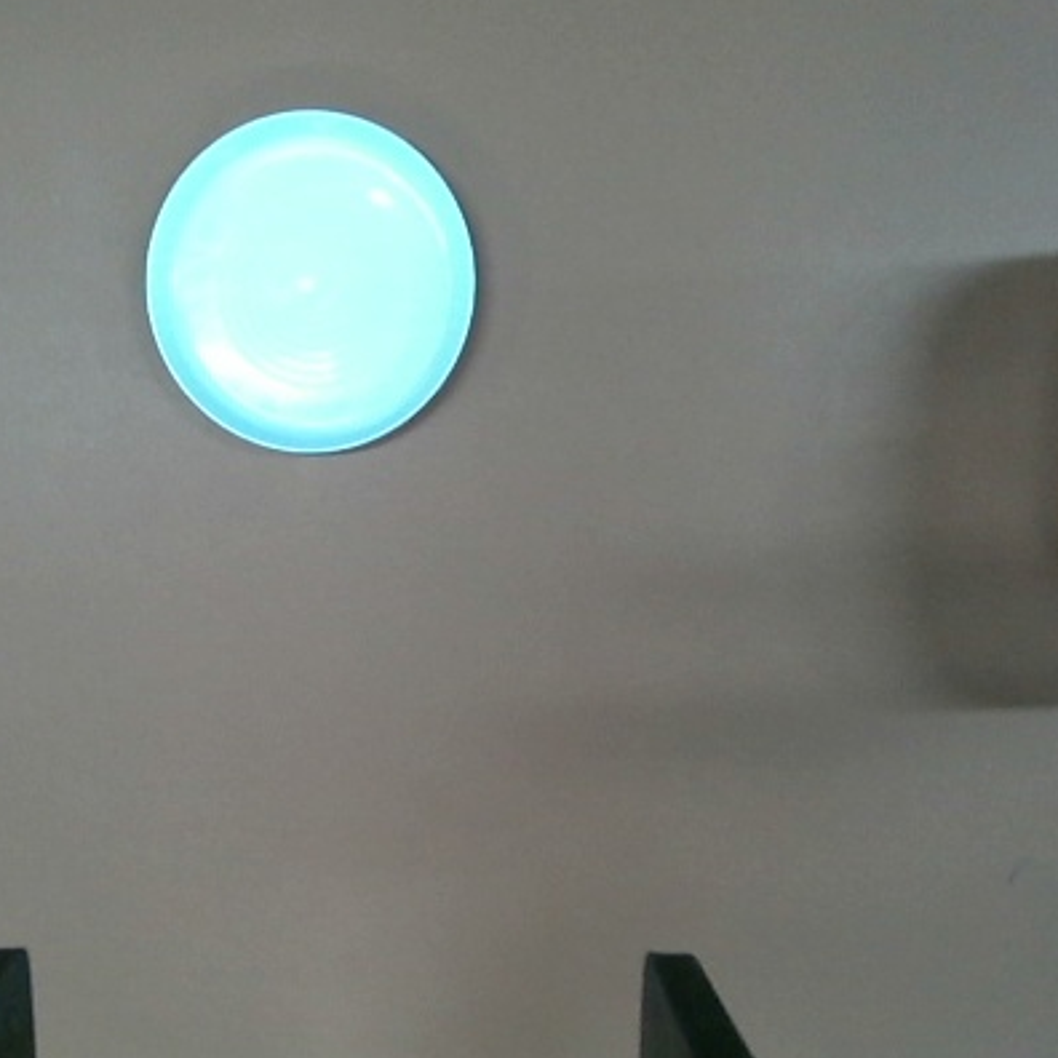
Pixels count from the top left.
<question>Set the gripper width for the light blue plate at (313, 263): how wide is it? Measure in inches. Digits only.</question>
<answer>7.2</answer>
